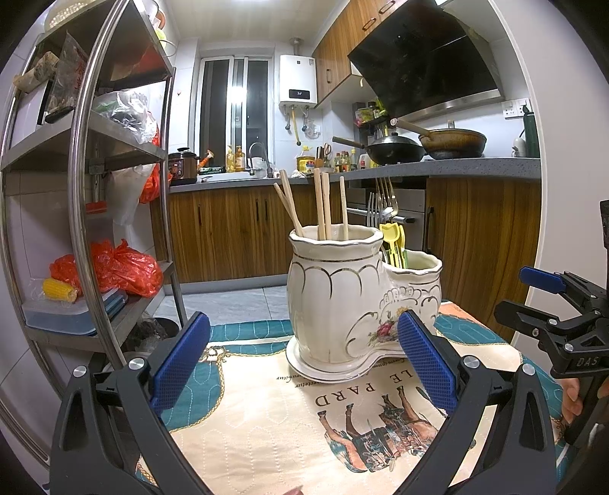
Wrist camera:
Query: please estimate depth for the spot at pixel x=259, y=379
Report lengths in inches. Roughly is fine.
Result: The depth is 9 in.
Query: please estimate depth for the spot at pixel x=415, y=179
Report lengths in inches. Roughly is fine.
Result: The depth is 28 in.
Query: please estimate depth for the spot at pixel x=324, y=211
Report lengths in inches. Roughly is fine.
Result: The depth is 10 in.
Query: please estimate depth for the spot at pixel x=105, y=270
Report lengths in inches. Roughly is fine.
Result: The depth is 17 in.
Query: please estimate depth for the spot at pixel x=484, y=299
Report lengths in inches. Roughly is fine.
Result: The depth is 18 in.
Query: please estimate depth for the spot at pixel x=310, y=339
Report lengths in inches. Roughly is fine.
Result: The depth is 8 in.
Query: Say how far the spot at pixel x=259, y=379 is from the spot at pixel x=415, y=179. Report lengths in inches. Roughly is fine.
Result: I get 30 in.
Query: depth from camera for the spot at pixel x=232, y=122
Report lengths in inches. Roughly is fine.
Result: Close to 78 in.
